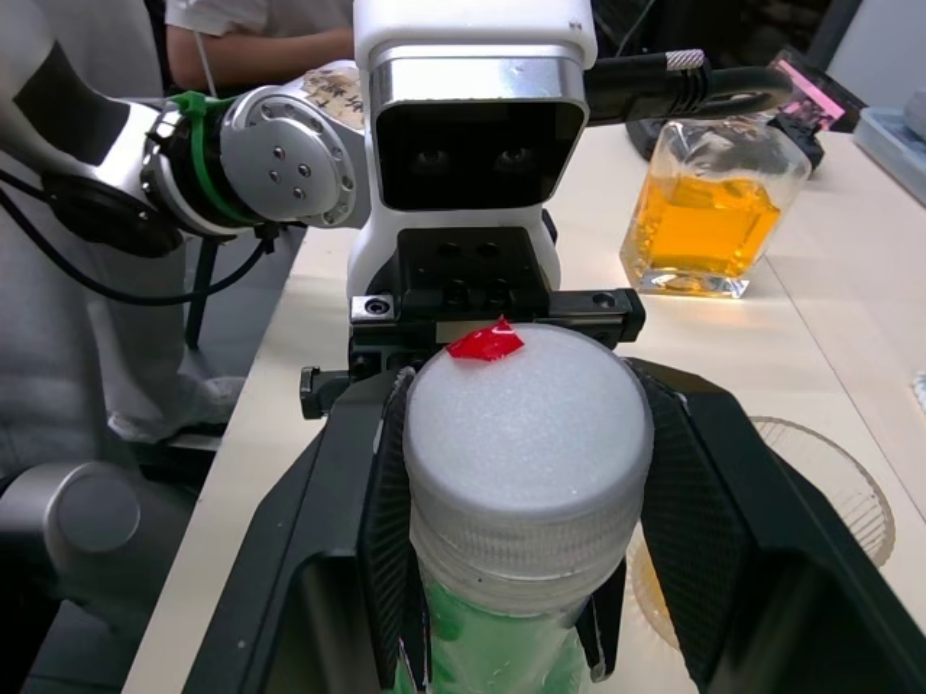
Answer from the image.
Which is nearer the left edge of the frame, the white cap at (528, 447) or the bottle at (725, 180)? -> The white cap.
Between saying the bottle at (725, 180) is on the photo's right and saying it is on the photo's left, which is accurate, the second or the first? -> The first.
